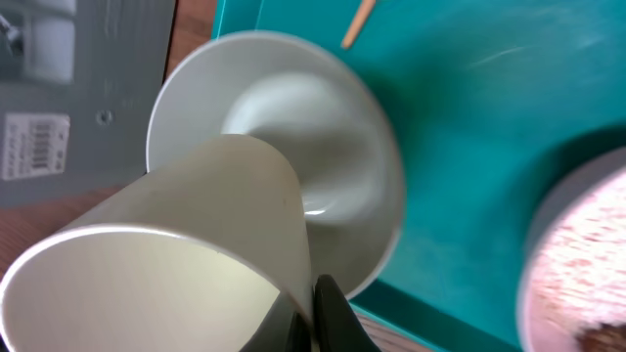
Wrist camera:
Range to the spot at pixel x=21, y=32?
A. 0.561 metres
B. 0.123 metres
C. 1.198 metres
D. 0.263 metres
B
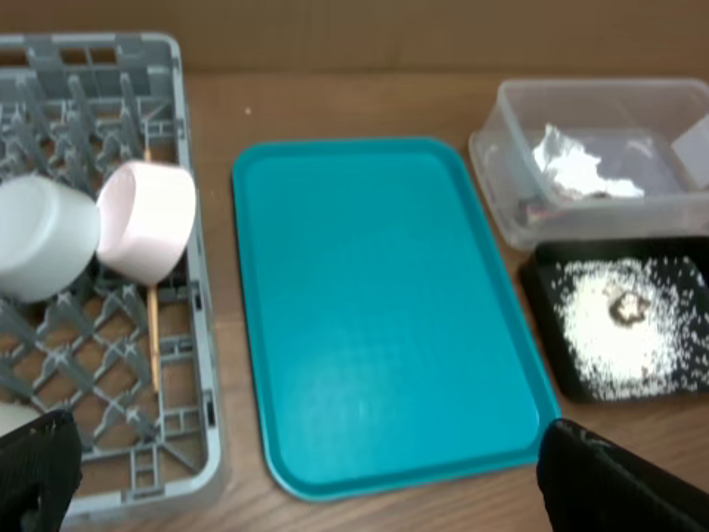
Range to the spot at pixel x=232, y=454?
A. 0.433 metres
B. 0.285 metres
A
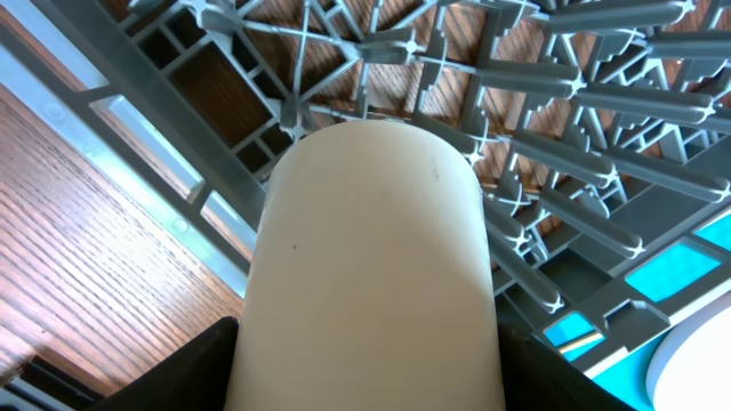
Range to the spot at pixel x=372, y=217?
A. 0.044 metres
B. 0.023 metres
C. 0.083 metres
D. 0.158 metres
C
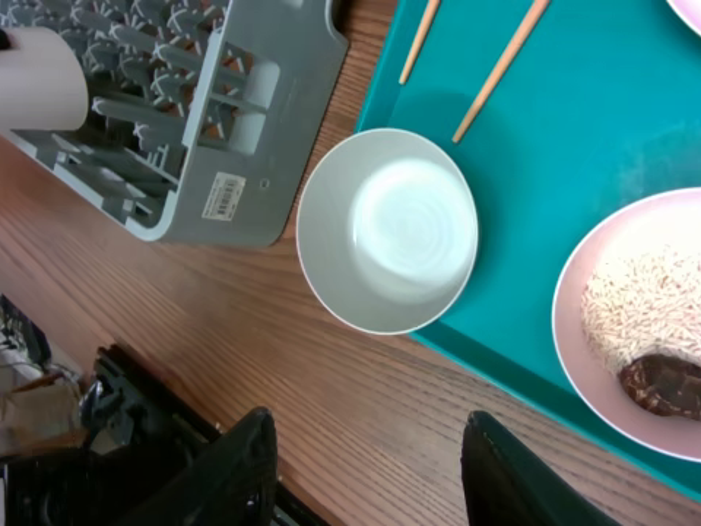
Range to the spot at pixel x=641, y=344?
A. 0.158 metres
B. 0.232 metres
B
